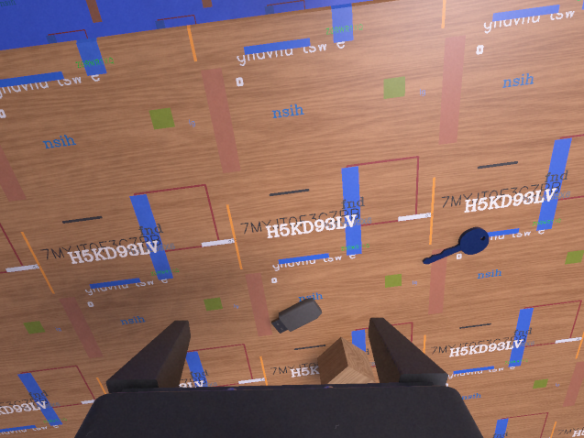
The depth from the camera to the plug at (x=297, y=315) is 284 mm.
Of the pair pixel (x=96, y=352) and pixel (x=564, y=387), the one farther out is pixel (x=564, y=387).
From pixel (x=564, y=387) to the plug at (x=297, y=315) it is 300 mm.
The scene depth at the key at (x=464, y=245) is 269 mm.
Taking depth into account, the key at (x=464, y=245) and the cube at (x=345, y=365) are 137 mm apart.
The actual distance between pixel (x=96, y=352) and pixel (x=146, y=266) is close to 106 mm.
